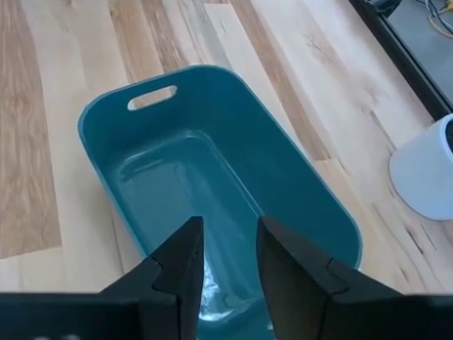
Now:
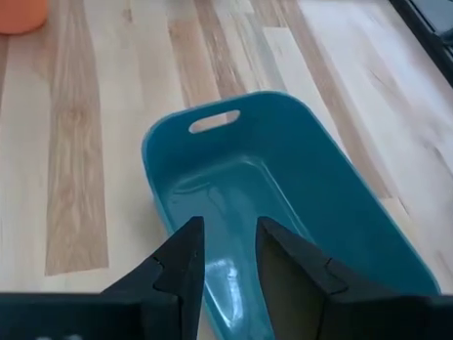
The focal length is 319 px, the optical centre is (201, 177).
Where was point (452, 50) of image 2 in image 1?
[386, 18]
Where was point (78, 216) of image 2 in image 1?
[28, 200]
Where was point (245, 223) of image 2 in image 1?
[193, 193]
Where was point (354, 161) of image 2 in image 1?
[296, 128]
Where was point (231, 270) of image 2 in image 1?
hidden
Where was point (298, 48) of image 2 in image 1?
[240, 23]
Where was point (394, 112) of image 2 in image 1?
[333, 80]
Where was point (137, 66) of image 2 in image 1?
[78, 50]
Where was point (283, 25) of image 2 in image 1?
[225, 2]
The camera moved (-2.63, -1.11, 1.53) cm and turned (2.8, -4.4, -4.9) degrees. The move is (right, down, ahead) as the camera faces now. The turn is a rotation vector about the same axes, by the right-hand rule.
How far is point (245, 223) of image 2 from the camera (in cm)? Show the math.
In image 1: (193, 193)
Lens distortion: small
Corrected for the turn = (193, 193) rotated by (-2.8, 4.4, 4.9) degrees = (215, 209)
Disparity in x = 215 - 245 = -30 px
Pixels from centre = 215 - 201 = 14 px
Depth = (focal length * move right - pixels from centre * move ahead) / disparity = (319 * (-2.63) - 14 * 1.53) / (-30) = (-838.97 - 21.42) / (-30) = -860.39 / (-30) = 28.7 cm
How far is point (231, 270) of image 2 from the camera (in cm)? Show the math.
In image 1: hidden, so can't triangulate
Estimated depth ~ 26.5 cm
